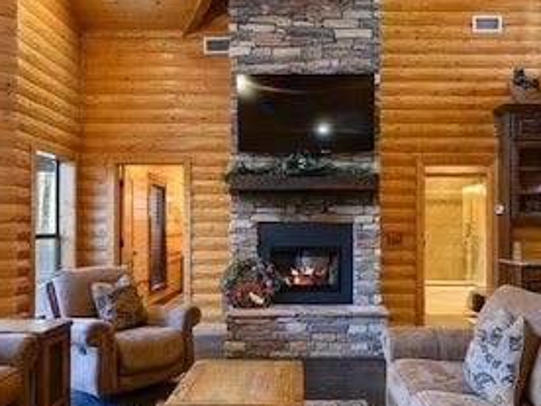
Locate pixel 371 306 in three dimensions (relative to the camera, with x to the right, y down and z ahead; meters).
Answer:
(1.04, 1.06, 5.50)

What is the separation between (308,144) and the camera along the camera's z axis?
18.8 feet

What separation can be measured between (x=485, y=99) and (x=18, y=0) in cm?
498

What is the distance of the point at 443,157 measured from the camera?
20.7 ft

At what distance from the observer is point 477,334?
2.72 m

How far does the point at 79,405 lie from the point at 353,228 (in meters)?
3.08

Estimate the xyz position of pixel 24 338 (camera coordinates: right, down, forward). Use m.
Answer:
(-1.40, 0.79, 3.26)

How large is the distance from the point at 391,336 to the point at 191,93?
4568 mm

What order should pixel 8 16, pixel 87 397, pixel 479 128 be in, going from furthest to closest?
pixel 479 128 → pixel 8 16 → pixel 87 397

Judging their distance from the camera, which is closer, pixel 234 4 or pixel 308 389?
pixel 308 389

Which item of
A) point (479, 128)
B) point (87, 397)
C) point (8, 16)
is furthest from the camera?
point (479, 128)

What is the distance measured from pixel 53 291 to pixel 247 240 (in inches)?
80.3

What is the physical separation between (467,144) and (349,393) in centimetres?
346

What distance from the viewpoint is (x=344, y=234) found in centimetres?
576

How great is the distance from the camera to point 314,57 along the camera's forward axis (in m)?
5.81

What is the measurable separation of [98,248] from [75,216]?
1.54 ft

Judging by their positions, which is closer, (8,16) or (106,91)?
(8,16)

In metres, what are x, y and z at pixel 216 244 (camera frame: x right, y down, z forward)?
(-0.63, 0.52, 6.81)

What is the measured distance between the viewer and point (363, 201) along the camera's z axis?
5.76 m

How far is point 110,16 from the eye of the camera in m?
6.86

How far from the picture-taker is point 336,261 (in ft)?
19.0

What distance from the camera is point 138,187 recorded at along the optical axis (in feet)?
25.3
